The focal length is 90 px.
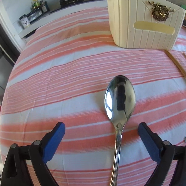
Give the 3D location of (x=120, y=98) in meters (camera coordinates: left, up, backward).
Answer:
(-0.032, -0.006, -0.109)

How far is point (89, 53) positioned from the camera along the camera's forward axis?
180 mm

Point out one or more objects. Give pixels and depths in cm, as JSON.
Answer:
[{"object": "striped cloth", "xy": [56, 81], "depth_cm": 16.1}, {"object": "cream utensil holder", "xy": [144, 25], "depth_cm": 11.7}, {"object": "spoon", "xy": [119, 118], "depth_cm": 10.5}]

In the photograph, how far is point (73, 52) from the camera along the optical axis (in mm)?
190

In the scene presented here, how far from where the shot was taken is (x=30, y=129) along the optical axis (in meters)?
0.128

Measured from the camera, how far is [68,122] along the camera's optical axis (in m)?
0.123

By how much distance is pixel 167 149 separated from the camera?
1.82 inches

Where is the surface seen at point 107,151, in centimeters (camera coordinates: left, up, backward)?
(-1.6, -7.1, -9.7)

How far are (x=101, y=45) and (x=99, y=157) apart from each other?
20.4 cm

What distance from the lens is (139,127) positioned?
0.313 feet

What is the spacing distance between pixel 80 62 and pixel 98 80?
5.6 centimetres

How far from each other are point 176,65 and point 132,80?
12.0cm

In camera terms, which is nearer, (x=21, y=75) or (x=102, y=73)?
(x=102, y=73)

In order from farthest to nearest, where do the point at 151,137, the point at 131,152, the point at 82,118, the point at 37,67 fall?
1. the point at 37,67
2. the point at 82,118
3. the point at 131,152
4. the point at 151,137

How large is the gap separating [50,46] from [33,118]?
20.3 centimetres

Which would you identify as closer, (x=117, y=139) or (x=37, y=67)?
(x=117, y=139)

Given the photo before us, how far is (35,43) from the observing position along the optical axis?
0.936 feet

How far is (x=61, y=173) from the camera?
0.089 metres
